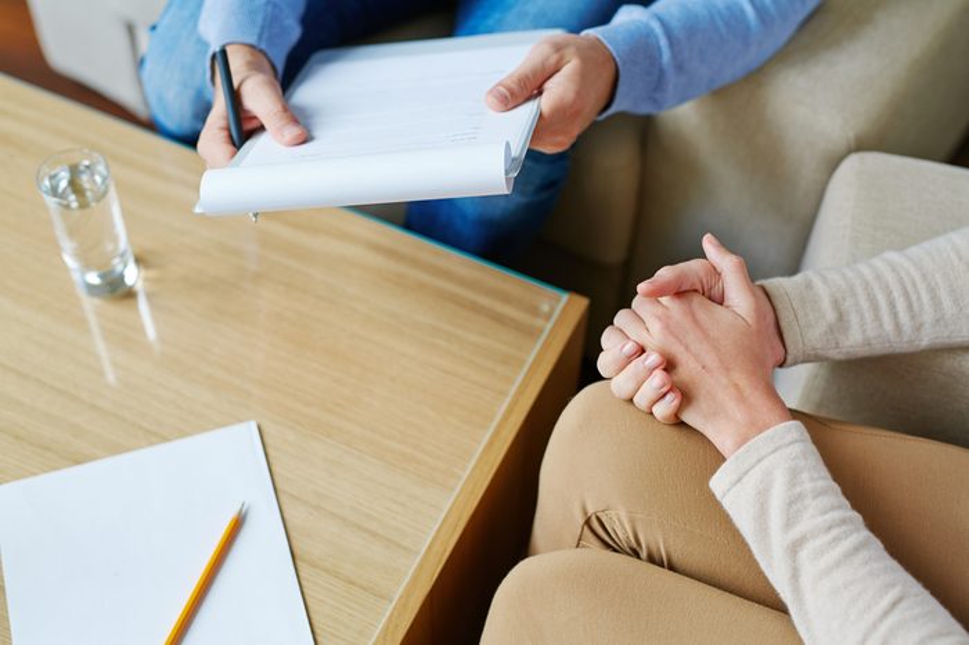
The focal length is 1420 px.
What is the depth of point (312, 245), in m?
1.20
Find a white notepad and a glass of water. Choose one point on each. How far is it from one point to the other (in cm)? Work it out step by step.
White notepad: at (388, 130), depth ≈ 108.8 cm
Glass of water: at (87, 222), depth ≈ 112.2 cm
Offset across the image ≈ 24.9 cm
Depth offset = 112.2 - 108.8 = 3.4 cm
Distance = sqrt(offset across the image^2 + depth offset^2) = sqrt(24.9^2 + 3.4^2) = 25.1 cm
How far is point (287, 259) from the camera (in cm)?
118.5
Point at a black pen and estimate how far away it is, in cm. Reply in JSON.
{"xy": [231, 104], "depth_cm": 113.0}
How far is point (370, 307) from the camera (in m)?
1.16
